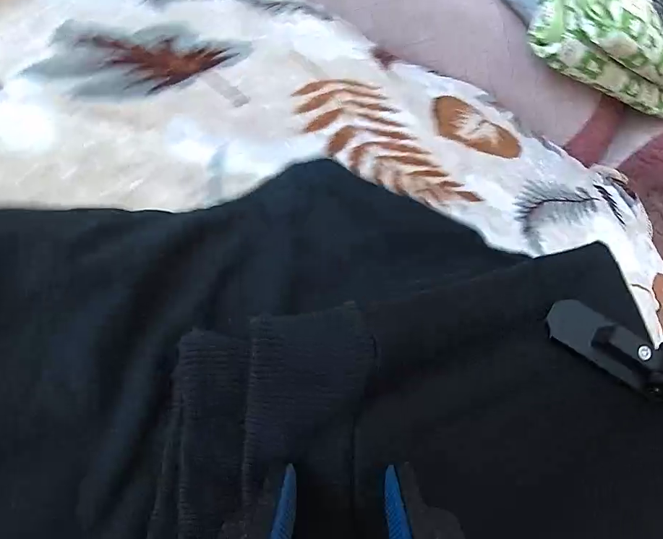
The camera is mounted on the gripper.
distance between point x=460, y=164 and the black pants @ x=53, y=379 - 337 mm
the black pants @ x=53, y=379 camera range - 115 mm
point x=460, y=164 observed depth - 363 mm
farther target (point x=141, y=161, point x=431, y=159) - point x=431, y=159
